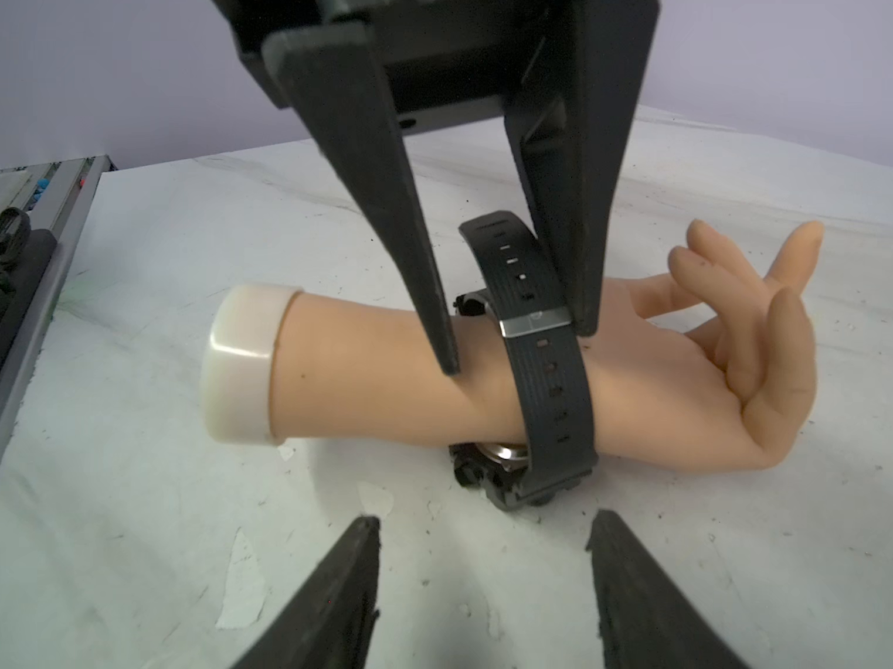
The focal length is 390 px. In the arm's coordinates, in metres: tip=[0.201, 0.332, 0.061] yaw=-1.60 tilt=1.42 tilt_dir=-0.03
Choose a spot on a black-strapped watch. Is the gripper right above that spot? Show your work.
Black-strapped watch: at (552, 374)
Where the gripper would land: (481, 618)
Error right in the image: about 0.019 m
Error up in the image: about 0.034 m
Image right, in the arm's axes = (cos(yaw), sin(yaw)) = (cos(-1.60), sin(-1.60)) = (-0.029, -1.000)
Image up, in the arm's axes = (-sin(yaw), cos(yaw)) = (1.000, -0.029)
Move = error right * image right + error up * image up = 0.019 * (-0.029, -1.000) + 0.034 * (1.000, -0.029) = (0.033, -0.020) m
Goal = tip + move = (0.201, 0.332) + (0.033, -0.020) = (0.234, 0.312) m
Distance to move = sqrt(0.033^2 + (-0.020)^2) = 0.039 m
Lined up (within 0.02 m)? 0.039 >= 0.02, so no
